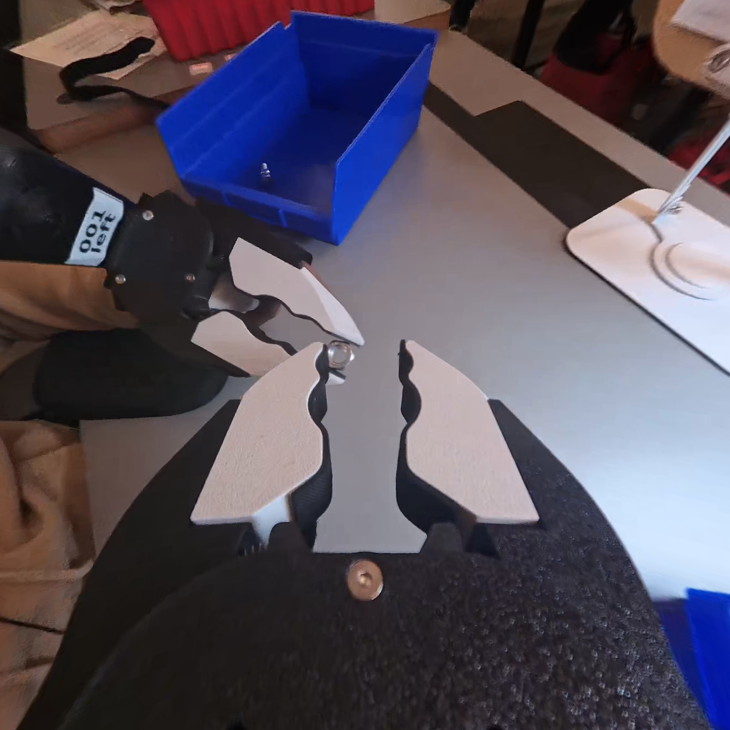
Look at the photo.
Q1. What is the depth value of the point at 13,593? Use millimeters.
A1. 191 millimeters

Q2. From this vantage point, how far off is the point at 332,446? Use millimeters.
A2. 266 millimeters

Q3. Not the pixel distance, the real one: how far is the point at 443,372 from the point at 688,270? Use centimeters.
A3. 38.3 centimeters

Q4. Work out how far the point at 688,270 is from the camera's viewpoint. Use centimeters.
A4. 31.5 centimeters

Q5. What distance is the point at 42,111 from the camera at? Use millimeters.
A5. 475 millimeters

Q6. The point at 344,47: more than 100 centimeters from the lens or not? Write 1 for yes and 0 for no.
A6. 0

